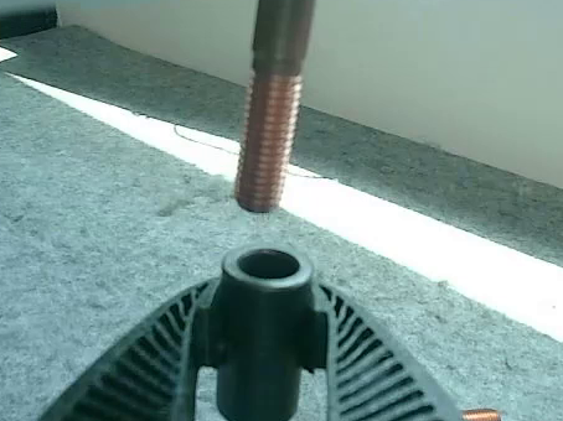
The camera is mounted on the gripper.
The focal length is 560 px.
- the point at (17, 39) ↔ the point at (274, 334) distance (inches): 27.8
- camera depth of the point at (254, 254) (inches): 5.0
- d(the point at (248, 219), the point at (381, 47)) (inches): 8.5
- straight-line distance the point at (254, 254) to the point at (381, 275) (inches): 9.1
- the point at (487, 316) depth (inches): 12.7
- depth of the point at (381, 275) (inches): 13.7
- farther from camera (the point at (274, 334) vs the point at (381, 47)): point at (381, 47)
